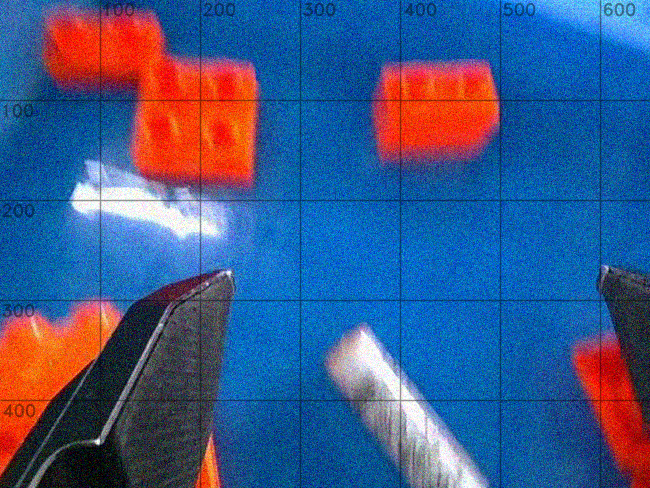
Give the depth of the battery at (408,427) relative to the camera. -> 139 mm.
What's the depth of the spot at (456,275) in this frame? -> 160 mm.
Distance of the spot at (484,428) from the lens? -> 144 mm.
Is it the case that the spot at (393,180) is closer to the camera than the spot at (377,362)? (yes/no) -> No.
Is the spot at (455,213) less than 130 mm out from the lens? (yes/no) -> No.
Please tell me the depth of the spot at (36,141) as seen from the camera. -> 156 mm.
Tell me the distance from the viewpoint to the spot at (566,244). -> 168 mm.
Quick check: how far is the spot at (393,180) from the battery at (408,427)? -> 74 mm.
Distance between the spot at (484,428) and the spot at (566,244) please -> 65 mm.
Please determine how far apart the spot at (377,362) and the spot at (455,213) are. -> 55 mm.
